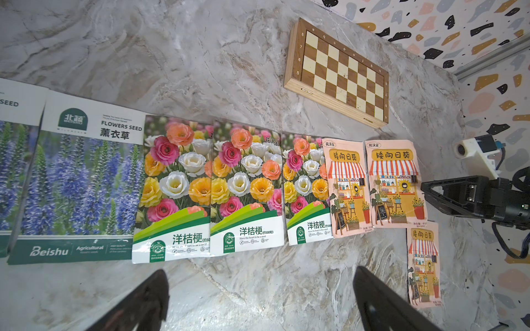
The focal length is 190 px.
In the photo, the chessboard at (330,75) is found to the right of the gripper.
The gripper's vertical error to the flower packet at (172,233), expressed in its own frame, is 80 mm down.
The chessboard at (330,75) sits 348 mm from the camera.
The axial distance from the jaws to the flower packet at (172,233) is 112 mm.
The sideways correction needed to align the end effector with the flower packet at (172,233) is 112 mm to the left.
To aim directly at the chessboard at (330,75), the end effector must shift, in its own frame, up.
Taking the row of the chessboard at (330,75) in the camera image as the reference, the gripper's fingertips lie below it.
